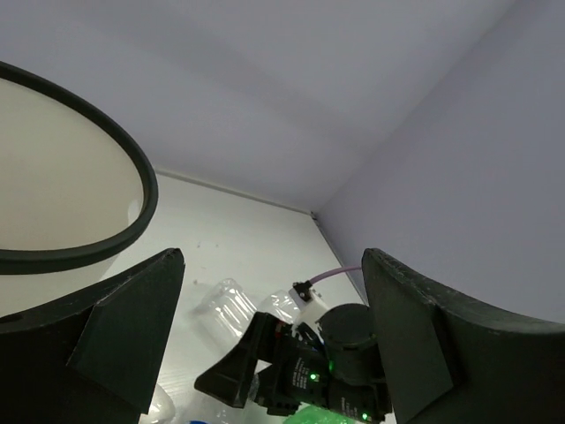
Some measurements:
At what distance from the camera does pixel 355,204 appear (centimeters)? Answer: Roughly 102.4 cm from the viewpoint.
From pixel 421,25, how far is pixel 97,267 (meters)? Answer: 0.824 m or so.
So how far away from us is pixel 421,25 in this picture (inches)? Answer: About 29.8 in from the camera.
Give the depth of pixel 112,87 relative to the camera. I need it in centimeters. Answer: It's roughly 59.6 cm from the lens.
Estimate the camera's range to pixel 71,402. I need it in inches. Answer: Its depth is about 2.9 in.
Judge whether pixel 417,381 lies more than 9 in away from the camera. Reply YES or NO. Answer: NO
